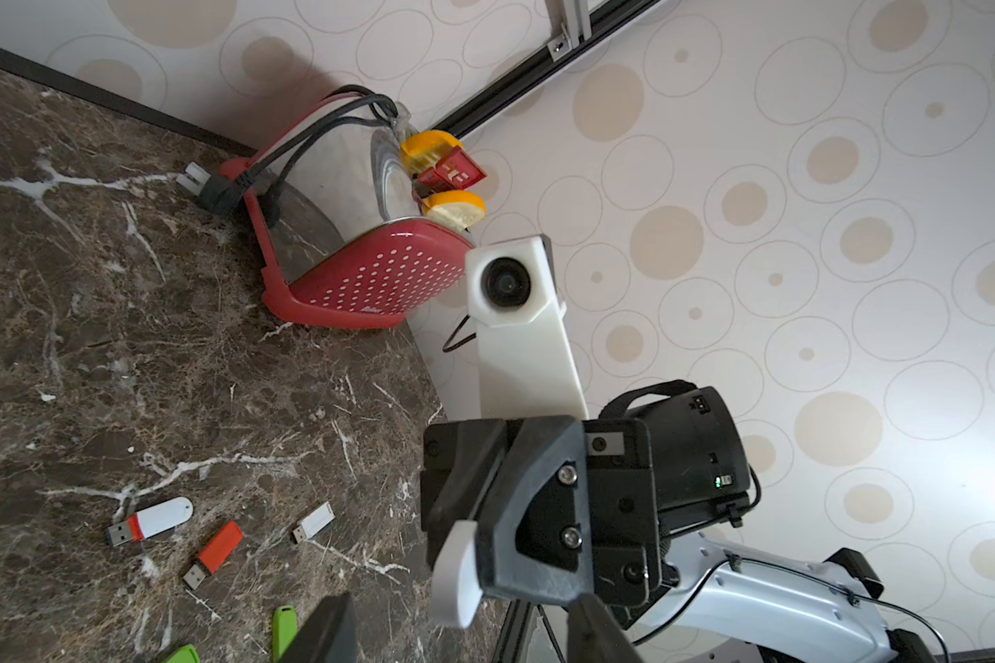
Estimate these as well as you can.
Along the gripper's pointing direction, the white usb drive at <162, 517> lies ahead of the fingertips by 6.6 inches.
Relative to my fingers, the white usb drive at <162, 517> is on my left.
